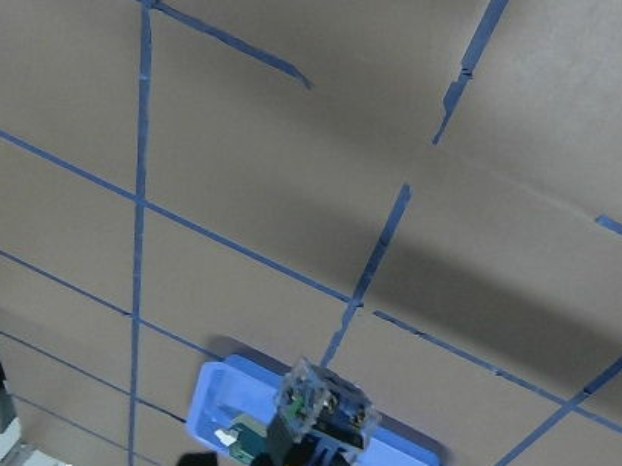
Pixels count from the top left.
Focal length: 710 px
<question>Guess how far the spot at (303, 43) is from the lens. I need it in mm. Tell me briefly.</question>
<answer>The spot at (303, 43) lies at roughly 510 millimeters from the camera.</answer>
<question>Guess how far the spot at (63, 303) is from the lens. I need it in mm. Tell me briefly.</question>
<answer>The spot at (63, 303) lies at roughly 971 millimeters from the camera.</answer>
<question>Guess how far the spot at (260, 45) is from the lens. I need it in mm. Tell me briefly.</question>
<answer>The spot at (260, 45) lies at roughly 528 millimeters from the camera.</answer>
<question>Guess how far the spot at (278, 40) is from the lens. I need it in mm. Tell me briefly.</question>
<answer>The spot at (278, 40) lies at roughly 518 millimeters from the camera.</answer>
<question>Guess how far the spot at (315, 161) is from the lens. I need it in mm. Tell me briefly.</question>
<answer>The spot at (315, 161) lies at roughly 590 millimeters from the camera.</answer>
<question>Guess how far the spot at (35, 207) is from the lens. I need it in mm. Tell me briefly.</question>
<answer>The spot at (35, 207) lies at roughly 822 millimeters from the camera.</answer>
